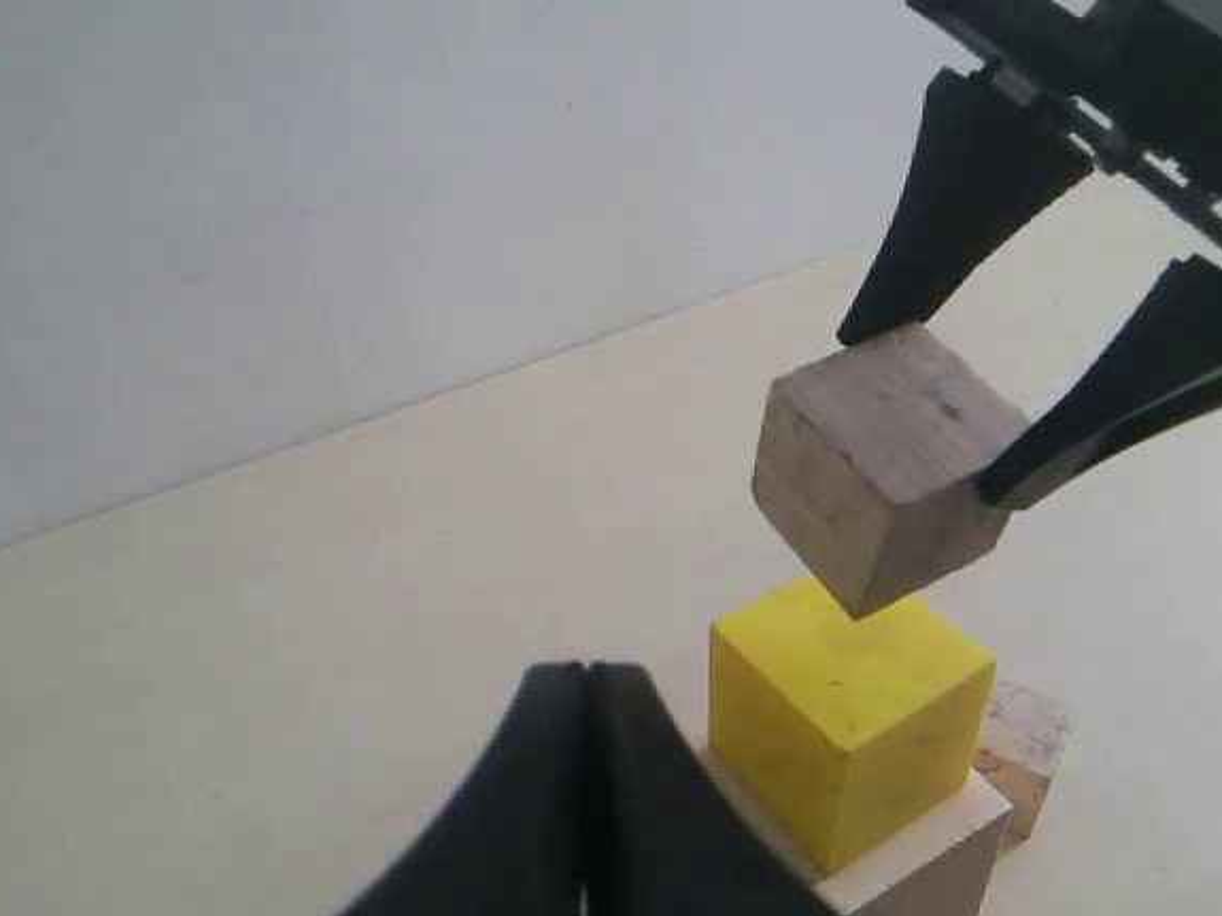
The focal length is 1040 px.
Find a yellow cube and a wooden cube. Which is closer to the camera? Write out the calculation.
Yellow cube: at (846, 721), depth: about 29.4 cm
Wooden cube: at (878, 436), depth: about 25.6 cm
Compare the depths: 25.6 < 29.4
Answer: wooden cube
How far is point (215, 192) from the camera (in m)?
0.55
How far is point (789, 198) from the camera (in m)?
0.74
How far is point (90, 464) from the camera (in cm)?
59.6
